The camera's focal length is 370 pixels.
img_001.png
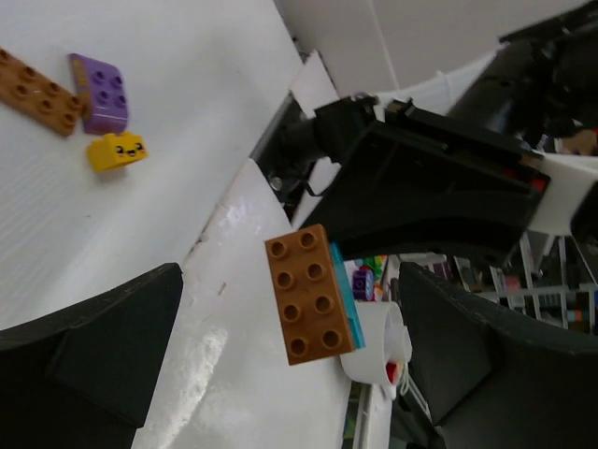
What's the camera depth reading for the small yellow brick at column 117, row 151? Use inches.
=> roughly 11.0 in
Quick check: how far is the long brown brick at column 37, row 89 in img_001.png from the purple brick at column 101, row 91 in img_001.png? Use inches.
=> roughly 1.7 in
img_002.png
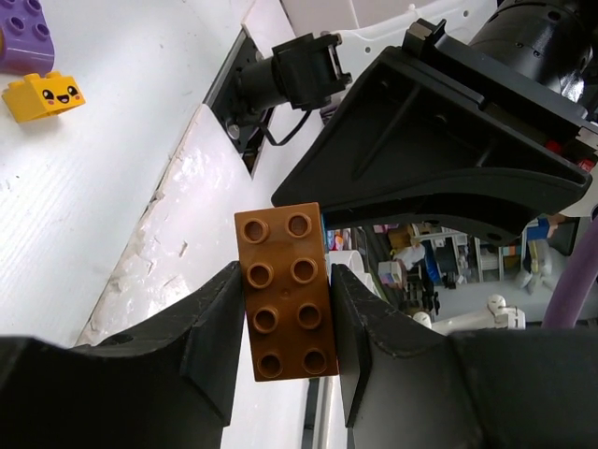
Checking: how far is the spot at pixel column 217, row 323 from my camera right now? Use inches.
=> roughly 3.9 in
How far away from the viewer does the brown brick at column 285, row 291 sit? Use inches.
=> roughly 5.5 in
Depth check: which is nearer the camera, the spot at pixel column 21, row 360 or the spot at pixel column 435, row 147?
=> the spot at pixel column 21, row 360
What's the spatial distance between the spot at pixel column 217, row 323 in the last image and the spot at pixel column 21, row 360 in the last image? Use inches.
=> roughly 2.5 in
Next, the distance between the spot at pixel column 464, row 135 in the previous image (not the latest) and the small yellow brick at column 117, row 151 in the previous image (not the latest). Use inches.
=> roughly 9.6 in
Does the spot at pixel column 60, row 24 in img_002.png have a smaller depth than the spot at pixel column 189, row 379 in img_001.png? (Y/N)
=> Y
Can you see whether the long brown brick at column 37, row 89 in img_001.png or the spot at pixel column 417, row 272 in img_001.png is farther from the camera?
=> the long brown brick at column 37, row 89 in img_001.png
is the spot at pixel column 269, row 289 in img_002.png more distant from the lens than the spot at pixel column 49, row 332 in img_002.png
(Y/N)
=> N
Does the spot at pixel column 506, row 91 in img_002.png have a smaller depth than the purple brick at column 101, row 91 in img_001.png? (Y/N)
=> Y
